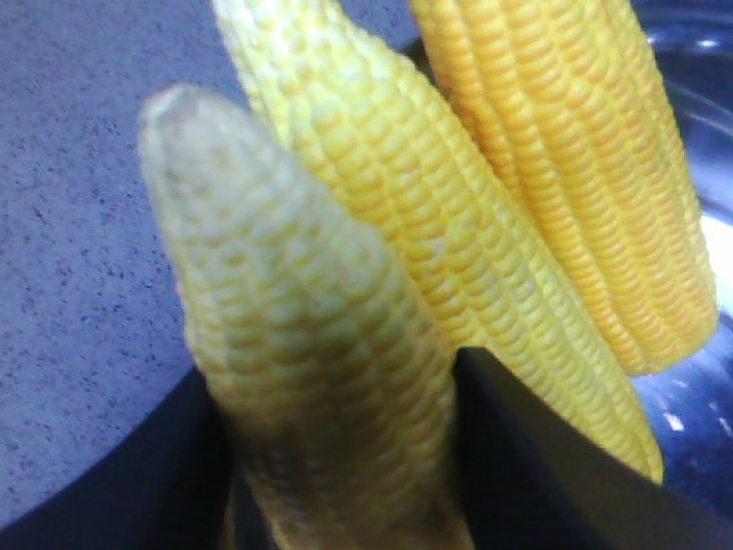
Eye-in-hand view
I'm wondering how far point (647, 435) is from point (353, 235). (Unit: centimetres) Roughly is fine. Best guess: 13 cm.
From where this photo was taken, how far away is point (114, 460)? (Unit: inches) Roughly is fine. Roughly 3 in from the viewpoint.
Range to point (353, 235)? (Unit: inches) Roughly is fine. It's 4 in away.
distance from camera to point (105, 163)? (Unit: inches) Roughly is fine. 12 in or so.
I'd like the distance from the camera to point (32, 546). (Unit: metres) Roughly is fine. It's 0.07 m away.
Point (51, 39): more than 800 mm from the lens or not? No.
